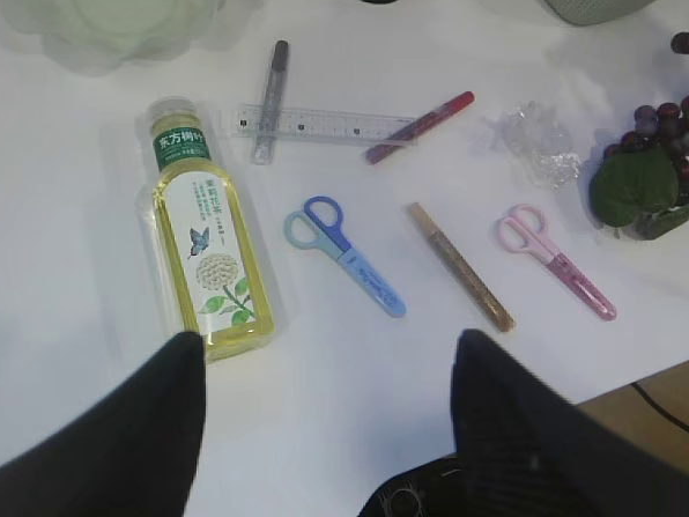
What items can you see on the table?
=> I can see a bottle, a clear ruler, blue scissors, pink scissors, a few pens or pen-like sticks, crumpled clear plastic, dark grapes with a leaf, and part of a pale green dish.
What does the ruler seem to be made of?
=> It seems to be made of clear plastic.
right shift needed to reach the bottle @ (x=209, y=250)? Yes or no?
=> No
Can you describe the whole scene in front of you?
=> I'm looking down at a white tabletop with a bottle of yellowish liquid, two pairs of scissors, a clear ruler, some pens and a crumpled piece of clear plastic spread across it. A bunch of dark grapes with a green leaf sits near the right edge, and a pale green dish is partly in view at the top left. Two dark, blurry gripper fingers reach in from the bottom.
